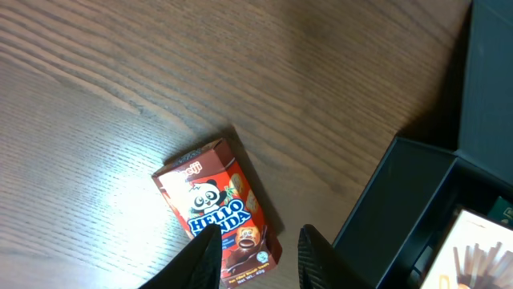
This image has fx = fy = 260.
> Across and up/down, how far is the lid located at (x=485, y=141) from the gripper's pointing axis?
20.4 centimeters right and 2.7 centimeters down.
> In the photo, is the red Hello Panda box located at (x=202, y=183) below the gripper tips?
No.
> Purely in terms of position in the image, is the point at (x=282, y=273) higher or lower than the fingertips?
Lower.
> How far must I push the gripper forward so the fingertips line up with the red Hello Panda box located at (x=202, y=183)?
Approx. 12.8 centimeters.
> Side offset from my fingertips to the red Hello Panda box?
5.0 centimeters left.
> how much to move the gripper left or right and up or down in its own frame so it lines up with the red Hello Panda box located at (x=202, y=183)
5.0 centimeters left and 6.4 centimeters down.
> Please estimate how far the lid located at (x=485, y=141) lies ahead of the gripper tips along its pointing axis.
Approx. 13.9 centimeters.
